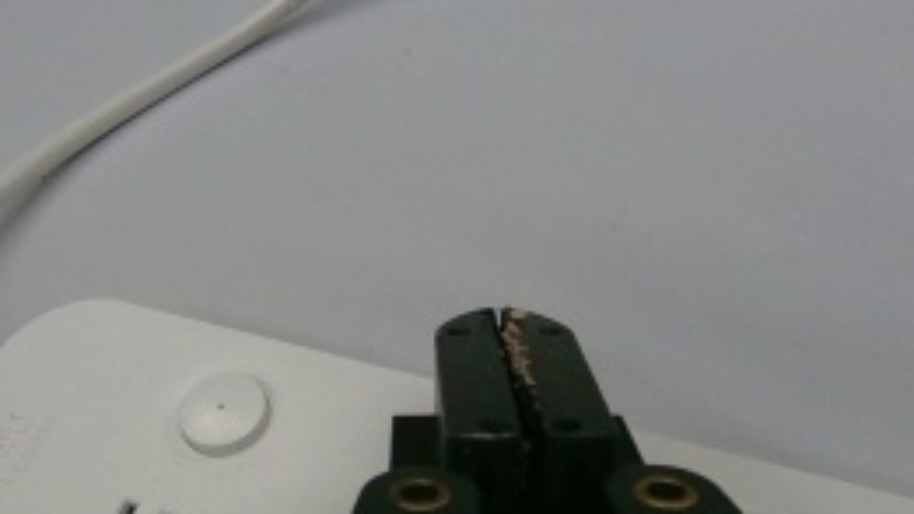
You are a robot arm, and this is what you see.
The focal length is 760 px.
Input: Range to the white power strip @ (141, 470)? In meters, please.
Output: Roughly 0.119 meters from the viewpoint.
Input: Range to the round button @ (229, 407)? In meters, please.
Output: Roughly 0.124 meters from the viewpoint.
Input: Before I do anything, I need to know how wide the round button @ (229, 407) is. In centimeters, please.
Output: That'd be about 1.4 centimeters.
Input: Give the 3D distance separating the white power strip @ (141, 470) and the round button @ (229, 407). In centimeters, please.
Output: I get 1.6 centimeters.
